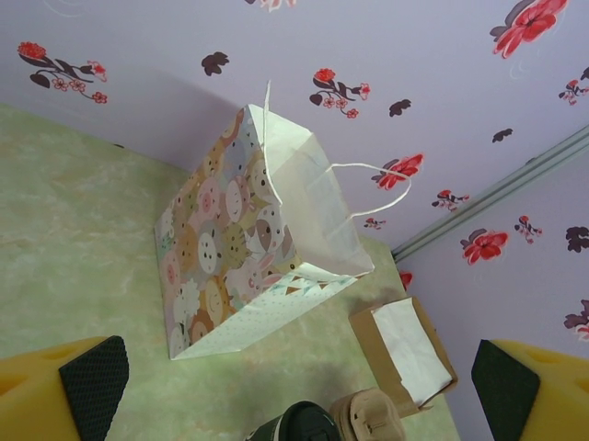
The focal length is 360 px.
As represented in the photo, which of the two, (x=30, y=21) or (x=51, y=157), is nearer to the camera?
(x=30, y=21)

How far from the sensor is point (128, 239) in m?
0.529

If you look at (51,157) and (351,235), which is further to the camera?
(51,157)

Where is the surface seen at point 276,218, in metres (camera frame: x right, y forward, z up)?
(-0.017, 0.346, 0.002)

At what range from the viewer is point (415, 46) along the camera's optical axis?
0.566 metres

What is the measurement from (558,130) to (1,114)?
1.028 metres

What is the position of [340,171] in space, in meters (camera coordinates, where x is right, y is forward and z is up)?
(0.096, 0.763, 0.103)

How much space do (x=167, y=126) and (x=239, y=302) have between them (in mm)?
366

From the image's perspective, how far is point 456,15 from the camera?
537mm

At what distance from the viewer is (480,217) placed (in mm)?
933

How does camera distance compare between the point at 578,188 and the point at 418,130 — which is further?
the point at 578,188

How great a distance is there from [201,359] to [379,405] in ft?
0.929

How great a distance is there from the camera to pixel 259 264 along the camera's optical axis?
14.14 inches

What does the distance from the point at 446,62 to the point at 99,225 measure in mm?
603

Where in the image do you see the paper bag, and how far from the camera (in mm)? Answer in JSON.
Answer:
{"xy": [248, 248], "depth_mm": 372}

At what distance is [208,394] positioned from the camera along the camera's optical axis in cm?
47.8

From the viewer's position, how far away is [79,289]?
0.447m

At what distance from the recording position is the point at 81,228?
493mm
